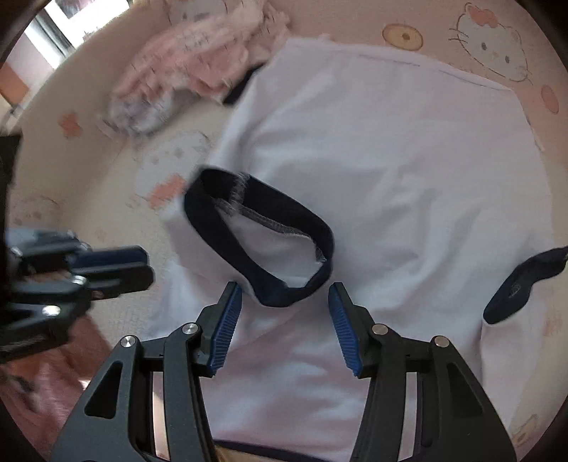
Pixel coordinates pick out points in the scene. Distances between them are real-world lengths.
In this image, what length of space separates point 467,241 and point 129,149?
45.5 cm

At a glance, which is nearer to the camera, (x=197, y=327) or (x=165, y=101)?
(x=197, y=327)

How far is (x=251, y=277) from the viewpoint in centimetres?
11.9

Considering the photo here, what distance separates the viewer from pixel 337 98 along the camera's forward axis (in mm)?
203

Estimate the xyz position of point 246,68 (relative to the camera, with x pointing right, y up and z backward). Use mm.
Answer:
(-52, 235, -240)

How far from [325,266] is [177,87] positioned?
31.6cm

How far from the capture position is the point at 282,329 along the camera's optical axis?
0.13 meters

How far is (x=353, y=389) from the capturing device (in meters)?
0.11

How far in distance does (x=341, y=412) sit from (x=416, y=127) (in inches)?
9.83

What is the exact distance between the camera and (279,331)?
0.14 metres

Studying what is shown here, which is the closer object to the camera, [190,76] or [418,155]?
[418,155]

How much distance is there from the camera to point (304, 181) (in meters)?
0.17

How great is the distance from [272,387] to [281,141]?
0.678ft

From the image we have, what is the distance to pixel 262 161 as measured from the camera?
191 millimetres

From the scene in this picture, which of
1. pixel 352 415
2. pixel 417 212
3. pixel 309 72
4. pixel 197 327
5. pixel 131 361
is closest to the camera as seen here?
pixel 131 361

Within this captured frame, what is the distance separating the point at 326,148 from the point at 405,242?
0.10 metres

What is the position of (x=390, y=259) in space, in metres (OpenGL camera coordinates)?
(0.074, -0.017, -0.136)

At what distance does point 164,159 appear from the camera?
0.781ft

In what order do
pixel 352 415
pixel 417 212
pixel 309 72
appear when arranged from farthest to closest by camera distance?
pixel 309 72 → pixel 417 212 → pixel 352 415

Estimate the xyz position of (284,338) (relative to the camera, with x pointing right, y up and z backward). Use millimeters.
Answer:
(1, -68, -133)

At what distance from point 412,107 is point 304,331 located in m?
0.24

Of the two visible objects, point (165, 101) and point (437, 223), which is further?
point (165, 101)

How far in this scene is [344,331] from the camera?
88 millimetres
